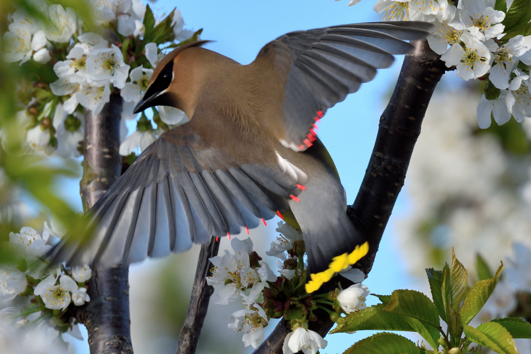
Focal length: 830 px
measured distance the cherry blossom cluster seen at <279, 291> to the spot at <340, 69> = 11.7 cm
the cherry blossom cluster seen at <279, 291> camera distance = 40.7 cm
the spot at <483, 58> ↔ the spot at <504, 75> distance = 1.5 cm
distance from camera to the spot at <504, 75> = 40.6 cm
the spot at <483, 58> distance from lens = 40.1 cm
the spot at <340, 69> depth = 42.5 cm
